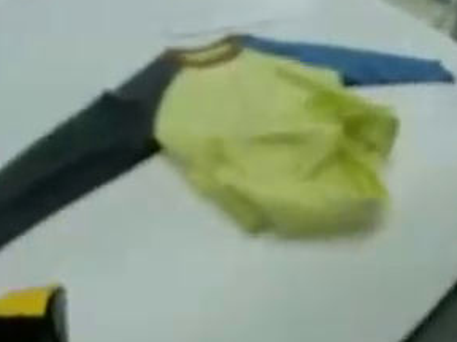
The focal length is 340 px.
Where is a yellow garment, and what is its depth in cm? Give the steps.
Pixel: (265, 132)
Opposite edges: (159, 113), (379, 176)
Span in the image = √((379 - 159)² + (176 - 113)²) = 229 px
True span ≈ 28.4 cm
Distance from the camera = focal length × true span / span in the image = 340 × 28.4 / 229 = 42.2 cm
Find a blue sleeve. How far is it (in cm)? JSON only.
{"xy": [360, 65], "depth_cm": 59.2}
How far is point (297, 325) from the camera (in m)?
0.26
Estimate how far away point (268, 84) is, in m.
0.50
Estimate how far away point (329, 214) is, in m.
0.33
